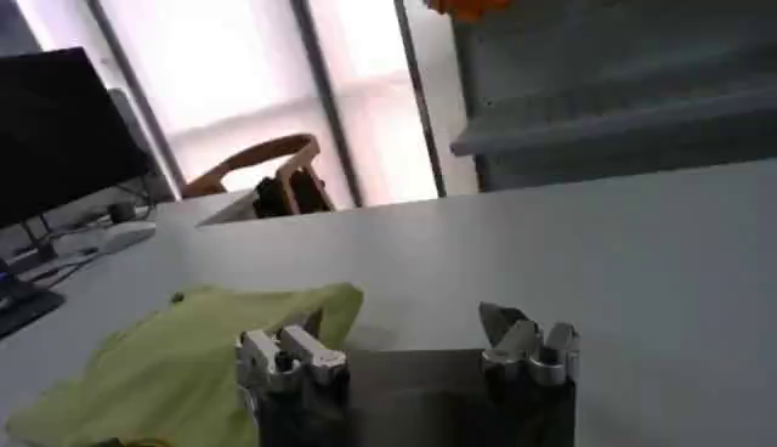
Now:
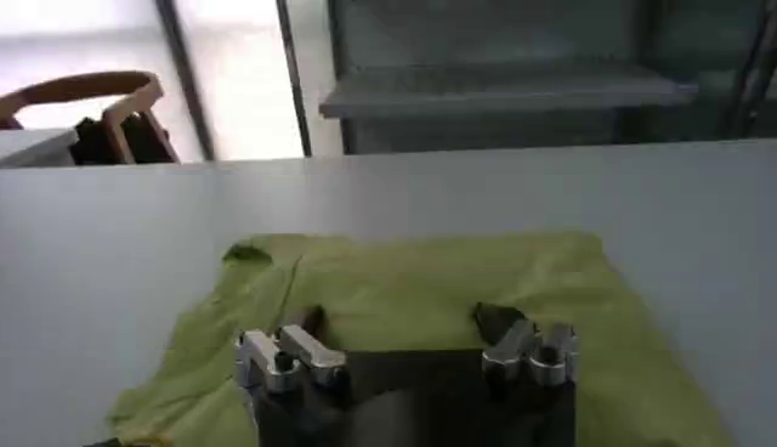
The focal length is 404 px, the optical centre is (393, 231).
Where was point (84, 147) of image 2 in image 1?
[263, 202]
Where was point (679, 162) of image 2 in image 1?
out of view
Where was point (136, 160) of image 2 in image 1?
[300, 210]
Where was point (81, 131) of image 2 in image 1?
[262, 189]
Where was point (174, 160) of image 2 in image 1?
[329, 206]
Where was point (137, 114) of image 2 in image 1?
[301, 170]
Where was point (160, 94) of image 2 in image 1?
[318, 150]
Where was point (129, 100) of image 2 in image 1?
[294, 159]
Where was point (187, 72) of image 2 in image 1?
[338, 129]
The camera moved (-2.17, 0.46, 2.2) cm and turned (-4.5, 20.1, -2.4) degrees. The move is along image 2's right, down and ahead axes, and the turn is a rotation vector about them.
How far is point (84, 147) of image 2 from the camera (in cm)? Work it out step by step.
In image 1: (263, 202)
Lens distortion: small
Without the rotation = (263, 202) rotated by (4.5, -20.1, 2.4) degrees = (78, 150)
Disparity in x = 78 - 84 = -6 px, too small to triangulate
Depth by eye ≈ 132.5 cm
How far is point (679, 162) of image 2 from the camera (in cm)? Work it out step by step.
In image 1: out of view, so can't triangulate
Depth by eye ≈ 42.9 cm
